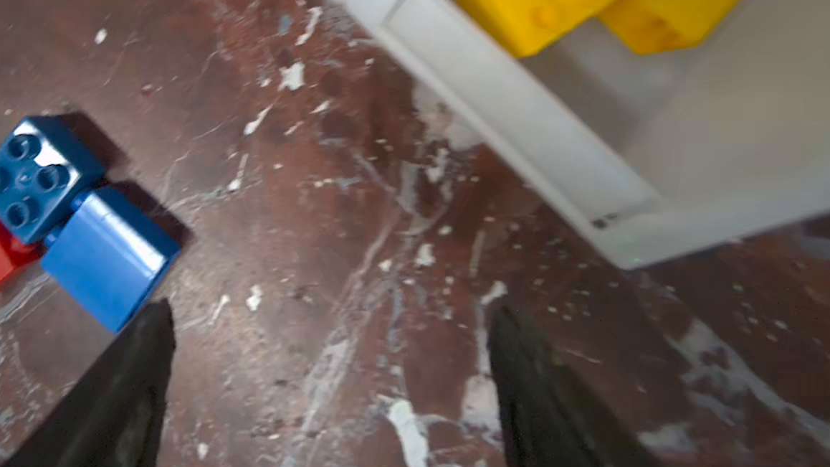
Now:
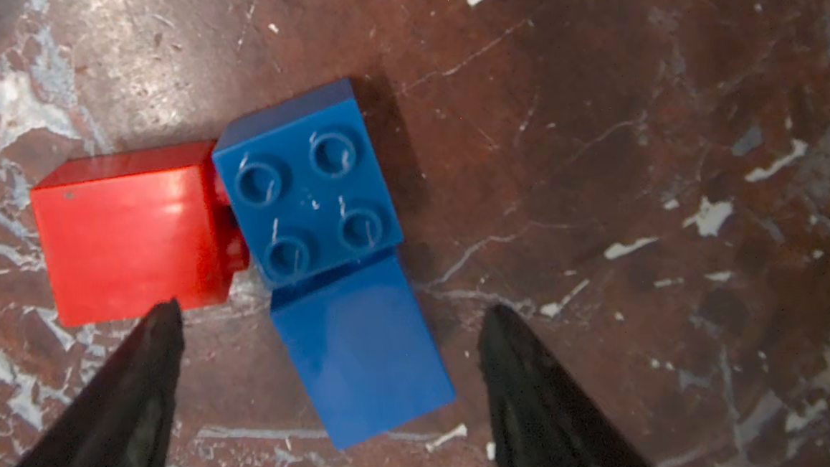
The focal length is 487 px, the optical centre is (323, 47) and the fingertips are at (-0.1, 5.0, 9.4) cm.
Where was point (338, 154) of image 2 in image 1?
[21, 144]
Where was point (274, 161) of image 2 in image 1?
out of view
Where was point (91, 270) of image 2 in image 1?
out of view
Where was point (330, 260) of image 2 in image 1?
[47, 207]
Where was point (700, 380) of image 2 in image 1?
[354, 179]
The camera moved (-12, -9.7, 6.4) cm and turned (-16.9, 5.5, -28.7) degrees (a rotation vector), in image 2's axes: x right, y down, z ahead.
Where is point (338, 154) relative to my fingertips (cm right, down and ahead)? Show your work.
In image 1: (21, 144)
Lens distortion: small
Corrected for the turn = (21, 144) rotated by (16.9, -5.5, 28.7) degrees = (-31, -179)
Shift in x = -31 - 338 = -369 px
Pixels from centre = -31 - 323 = -354 px
Depth = (focal length · move right - pixels from centre · move ahead) / shift = (487 · (-12) - (-354) · 6.4) / (-369) = (-5844 - (-2265.6)) / (-369) = -3578.4 / (-369) = 9.7 cm
Right of the camera = (x - centre x) · depth / focal length = (338 - 323) · 9.7 / 487 = 0.3 cm
Down from the camera = (y - centre y) · depth / focal length = (154 - 47) · 9.7 / 487 = 2.1 cm
From the fingertips = (right, down, depth) - fingertips = (0.3, 2.1, 9.7) - (-0.1, 5.0, 9.4) = (0.4, -2.9, 0.3) cm
Between the fingers? no
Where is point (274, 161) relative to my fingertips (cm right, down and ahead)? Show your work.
In image 1: out of view, so can't triangulate
Depth ≈ 10.1 cm
Right of the camera ≈ -1.0 cm
Down from the camera ≈ 2.2 cm
From the fingertips = (right, down, depth) - fingertips = (-1.0, 2.2, 10.1) - (-0.1, 5.0, 9.4) = (-0.9, -2.8, 0.7) cm
Between the fingers? no
